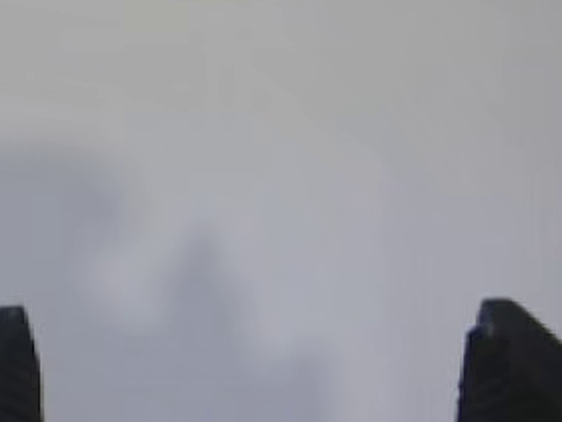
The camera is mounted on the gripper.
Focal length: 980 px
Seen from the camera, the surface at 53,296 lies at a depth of 320 mm.
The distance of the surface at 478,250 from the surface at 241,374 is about 94 mm.
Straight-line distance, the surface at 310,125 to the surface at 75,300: 104 mm.
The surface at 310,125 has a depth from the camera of 356 mm.
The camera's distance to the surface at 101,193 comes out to 336 mm.
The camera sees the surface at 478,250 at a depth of 346 mm.
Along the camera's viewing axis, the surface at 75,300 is 321 mm out.
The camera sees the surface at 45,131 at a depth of 342 mm.
